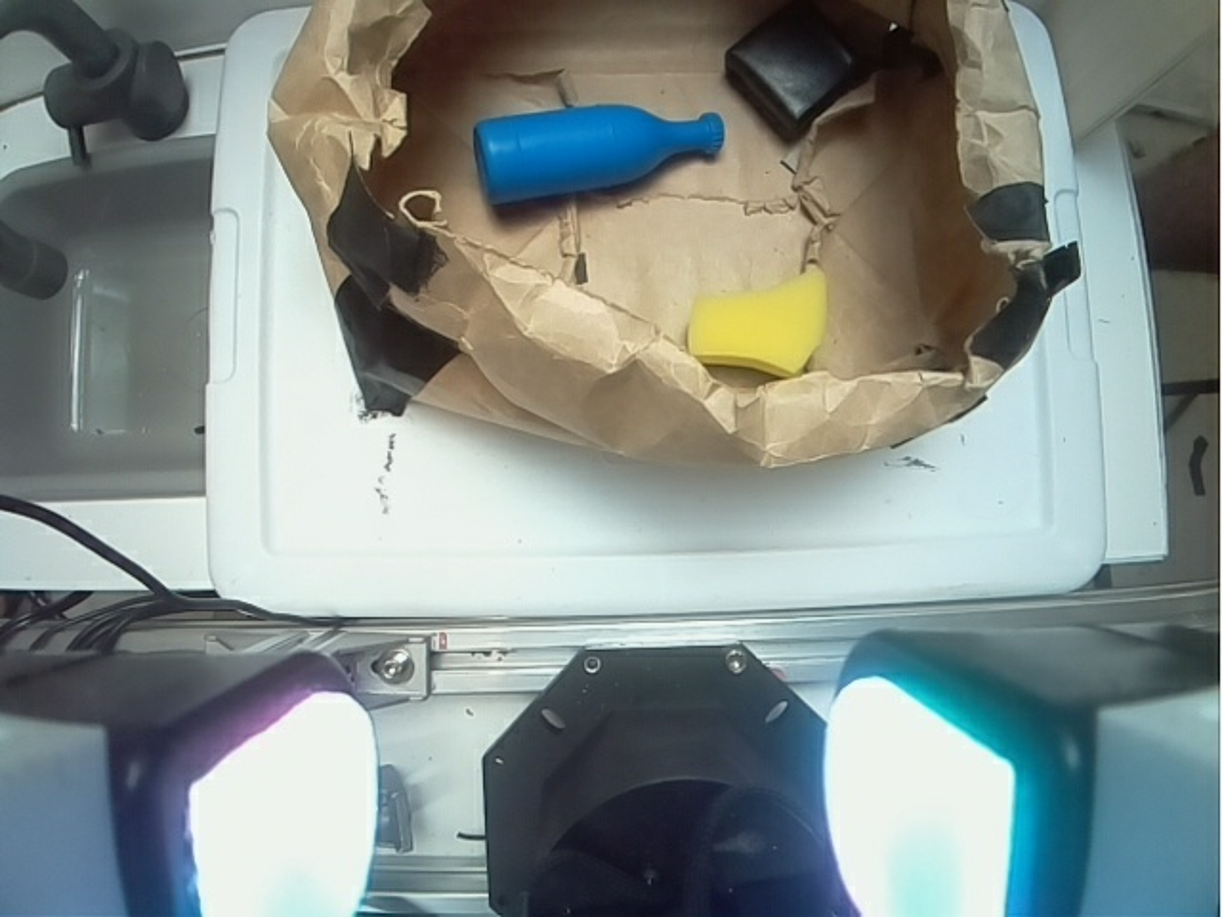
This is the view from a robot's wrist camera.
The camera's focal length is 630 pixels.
If paint floods the photo upward from the bottom, does the blue bottle located at (594,151) stay clear of it longer than the yellow foam sponge? Answer: yes
If pixel rows were numbered from the bottom of the photo upward, which of the blue bottle located at (594,151) or the yellow foam sponge would sit on a higher-numbered row? Answer: the blue bottle
